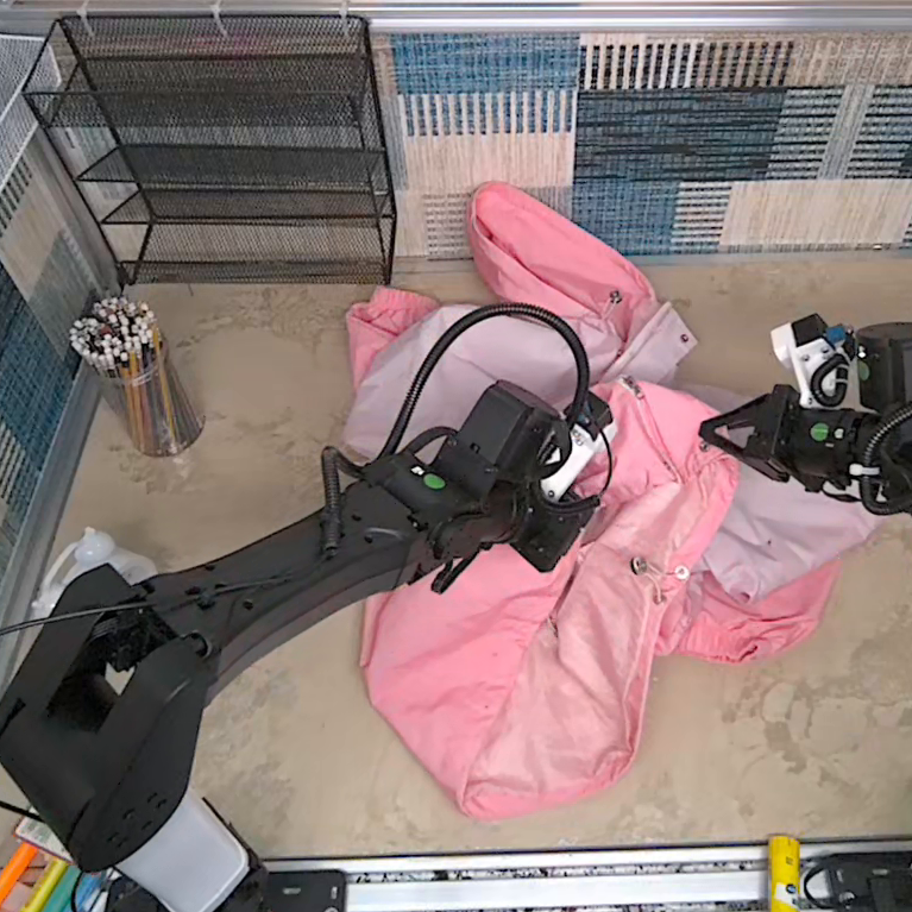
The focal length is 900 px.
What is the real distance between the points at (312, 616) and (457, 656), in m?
0.360
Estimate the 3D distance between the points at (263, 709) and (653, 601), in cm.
38.9
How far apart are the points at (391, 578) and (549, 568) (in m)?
0.199
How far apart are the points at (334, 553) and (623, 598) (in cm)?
36.5
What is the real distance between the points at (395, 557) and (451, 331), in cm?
19.5
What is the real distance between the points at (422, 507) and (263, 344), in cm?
61.8
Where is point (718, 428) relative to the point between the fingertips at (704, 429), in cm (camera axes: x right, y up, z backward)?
1.1, 0.2, 1.1
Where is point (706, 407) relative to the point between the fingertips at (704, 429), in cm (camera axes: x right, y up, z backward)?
0.3, 2.1, -0.4
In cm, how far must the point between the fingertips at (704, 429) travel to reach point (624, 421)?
7.5
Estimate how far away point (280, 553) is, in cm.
53.0
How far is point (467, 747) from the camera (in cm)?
81.1
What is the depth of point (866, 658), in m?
0.882
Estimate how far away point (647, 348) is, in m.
1.063
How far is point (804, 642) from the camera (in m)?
0.881
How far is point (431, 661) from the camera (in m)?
0.872
